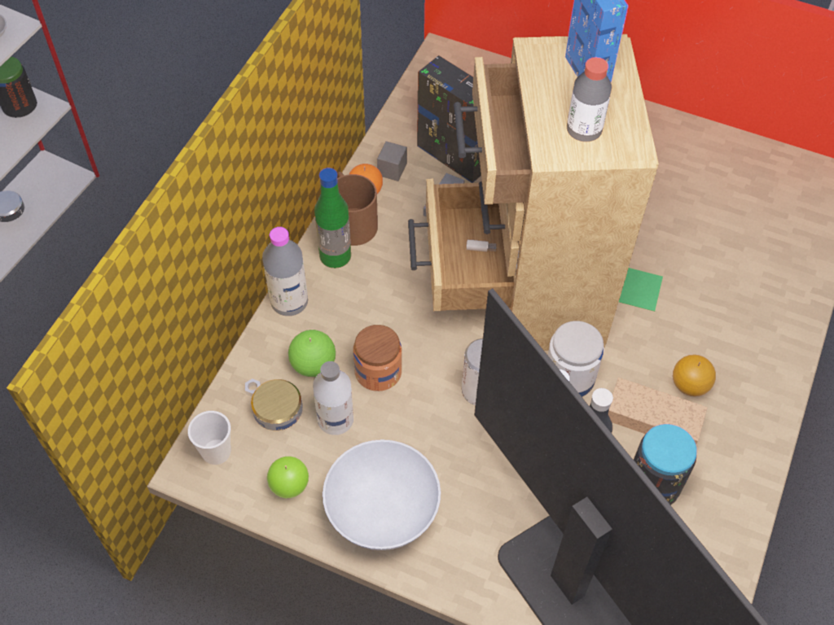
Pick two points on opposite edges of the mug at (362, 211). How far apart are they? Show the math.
Physical size ≈ 12.7 cm
Endpoints: (354, 174), (369, 241)
Size in the image = √((369 − 354)² + (241 − 174)²) = 69 px
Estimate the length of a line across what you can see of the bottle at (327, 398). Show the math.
Physical size ≈ 5.9 cm
Endpoints: (315, 400), (351, 396)
Size in the image = √((351 − 315)² + (400 − 396)²) = 36 px
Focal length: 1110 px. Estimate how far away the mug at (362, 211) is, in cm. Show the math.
Distance = focal length × physical size ÷ size in the image = 1110 × 12.7 ÷ 69 = 204.3 cm
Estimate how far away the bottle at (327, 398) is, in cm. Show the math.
Distance = focal length × physical size ÷ size in the image = 1110 × 5.9 ÷ 36 = 181.9 cm
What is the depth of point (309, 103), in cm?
237.1
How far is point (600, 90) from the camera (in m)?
1.503
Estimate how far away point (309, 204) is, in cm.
258.6
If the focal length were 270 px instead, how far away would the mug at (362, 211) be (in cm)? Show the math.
Distance = focal length × physical size ÷ size in the image = 270 × 12.7 ÷ 69 = 49.7 cm
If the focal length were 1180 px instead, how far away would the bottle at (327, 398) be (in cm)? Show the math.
Distance = focal length × physical size ÷ size in the image = 1180 × 5.9 ÷ 36 = 193.4 cm
